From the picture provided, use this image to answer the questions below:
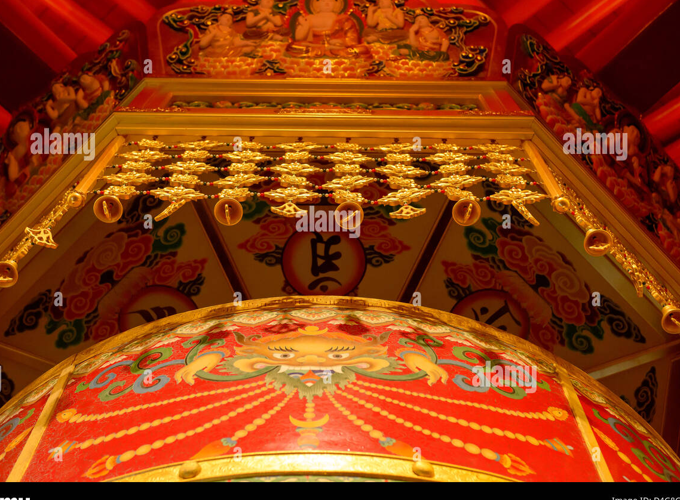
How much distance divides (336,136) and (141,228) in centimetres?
101

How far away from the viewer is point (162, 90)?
2837 mm

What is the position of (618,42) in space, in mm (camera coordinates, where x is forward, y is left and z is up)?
(3313, -1406, 1053)

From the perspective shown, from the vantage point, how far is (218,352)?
162 cm

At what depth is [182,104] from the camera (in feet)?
9.15

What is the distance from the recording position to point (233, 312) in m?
1.93

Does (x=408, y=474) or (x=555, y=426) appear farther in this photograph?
(x=555, y=426)

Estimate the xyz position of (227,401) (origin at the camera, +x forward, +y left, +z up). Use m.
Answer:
(1.40, 0.24, -0.33)

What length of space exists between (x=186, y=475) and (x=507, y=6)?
12.7ft

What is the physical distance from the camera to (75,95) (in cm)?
256

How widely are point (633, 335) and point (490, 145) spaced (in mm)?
1027

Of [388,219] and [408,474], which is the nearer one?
[408,474]

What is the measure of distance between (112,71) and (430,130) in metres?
1.31

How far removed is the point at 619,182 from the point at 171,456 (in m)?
1.88

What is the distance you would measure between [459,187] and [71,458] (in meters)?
1.32

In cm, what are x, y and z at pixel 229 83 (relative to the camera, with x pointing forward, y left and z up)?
(287, 49, 74)

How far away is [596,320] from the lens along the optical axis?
2777 millimetres

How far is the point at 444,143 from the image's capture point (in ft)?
7.94

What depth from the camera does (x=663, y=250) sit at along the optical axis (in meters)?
2.15

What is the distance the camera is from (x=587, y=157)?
2451 mm
